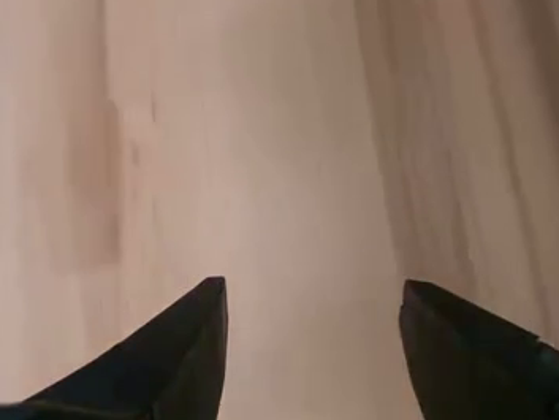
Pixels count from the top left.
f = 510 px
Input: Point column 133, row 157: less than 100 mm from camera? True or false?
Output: false
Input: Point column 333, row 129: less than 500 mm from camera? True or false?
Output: true
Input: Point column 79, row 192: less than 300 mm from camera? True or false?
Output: true
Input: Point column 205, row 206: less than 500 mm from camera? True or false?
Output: true
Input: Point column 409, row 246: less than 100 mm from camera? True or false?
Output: false
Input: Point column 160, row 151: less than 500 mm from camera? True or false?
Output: true
